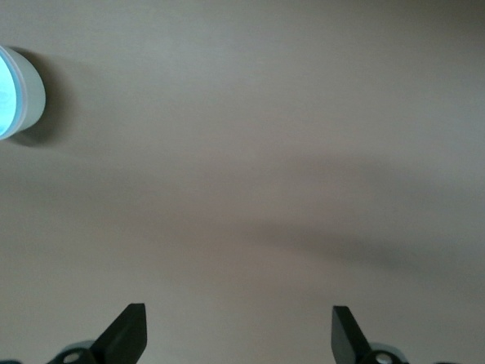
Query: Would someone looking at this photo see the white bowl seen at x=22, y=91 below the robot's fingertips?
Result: no
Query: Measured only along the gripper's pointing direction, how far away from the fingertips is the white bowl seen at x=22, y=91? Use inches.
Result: 8.3 in
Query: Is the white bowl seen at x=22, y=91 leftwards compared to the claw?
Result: yes
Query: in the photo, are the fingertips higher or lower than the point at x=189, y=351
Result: higher
